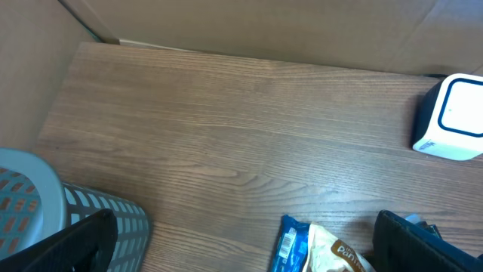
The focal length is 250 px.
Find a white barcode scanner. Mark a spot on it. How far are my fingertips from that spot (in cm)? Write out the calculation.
Where the fingertips would meet: pixel (240, 224), depth ≈ 9.5 cm
White barcode scanner: pixel (448, 125), depth ≈ 38.9 cm
Ahead = object depth - fingertip depth = 38.9 - 9.5 = 29.4 cm
Right of the fingertips ≈ 33.2 cm
Down from the fingertips ≈ -5.2 cm
Total distance = √(ahead² + right² + down²) = √(29.4² + 33.2² + (-5.2)²) = 44.7 cm
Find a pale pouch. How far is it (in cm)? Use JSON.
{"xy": [333, 257], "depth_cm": 38.6}
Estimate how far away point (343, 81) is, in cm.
50.9
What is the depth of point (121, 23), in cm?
59.2
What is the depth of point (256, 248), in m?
0.43
